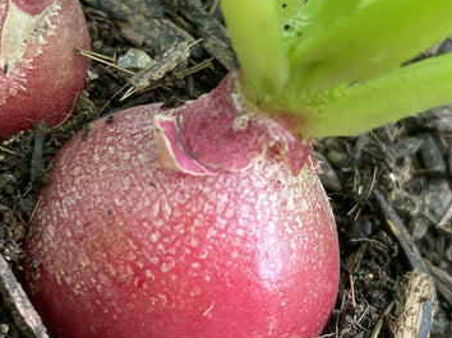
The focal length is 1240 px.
(1) How far from the camera would you say the red radish near x=185, y=246 is?
Solution: Roughly 5.3 inches from the viewpoint.
(2) From where this photo was taken, how far away is the spot at pixel x=448, y=86?
Solution: About 4.7 inches.
(3) how far apart the spot at pixel x=262, y=207 and the red radish near x=185, y=246
Solution: 0.4 inches
(4) The spot at pixel x=299, y=285 is how far from the camera?
Solution: 5.4 inches or so.
